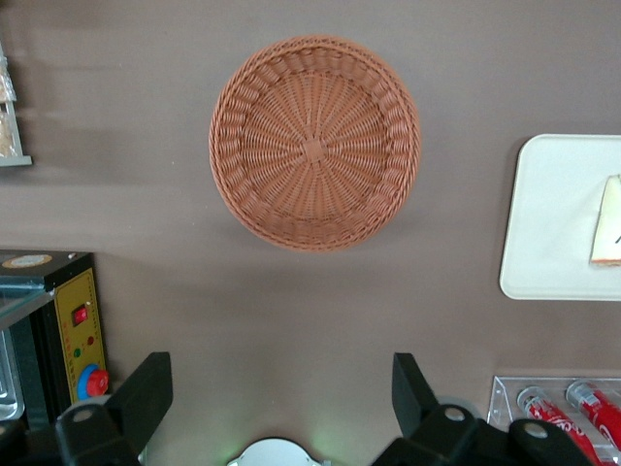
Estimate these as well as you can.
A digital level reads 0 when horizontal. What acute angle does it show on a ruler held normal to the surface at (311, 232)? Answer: 40°
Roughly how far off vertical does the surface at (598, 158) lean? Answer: 90°
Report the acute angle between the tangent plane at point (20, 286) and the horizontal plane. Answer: 17°
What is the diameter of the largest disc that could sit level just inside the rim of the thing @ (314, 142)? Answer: 11 in
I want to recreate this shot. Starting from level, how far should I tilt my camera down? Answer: 76°
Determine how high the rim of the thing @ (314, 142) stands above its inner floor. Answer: 2 in
